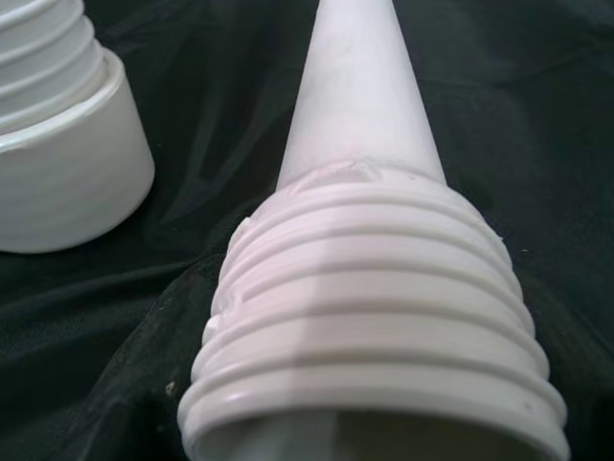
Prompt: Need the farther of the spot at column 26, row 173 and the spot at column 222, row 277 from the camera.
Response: The spot at column 26, row 173

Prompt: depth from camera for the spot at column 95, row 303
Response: Approximately 10.4 cm

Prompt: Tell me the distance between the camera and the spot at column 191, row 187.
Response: Approximately 13.7 cm

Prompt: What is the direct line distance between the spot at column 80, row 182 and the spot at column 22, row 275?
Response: Approximately 3.1 cm

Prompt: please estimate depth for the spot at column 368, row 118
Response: Approximately 9.3 cm

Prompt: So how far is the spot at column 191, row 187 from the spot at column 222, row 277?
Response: Approximately 7.9 cm

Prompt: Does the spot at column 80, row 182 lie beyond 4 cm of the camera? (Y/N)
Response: Y

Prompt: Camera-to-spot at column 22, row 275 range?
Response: Approximately 11.0 cm

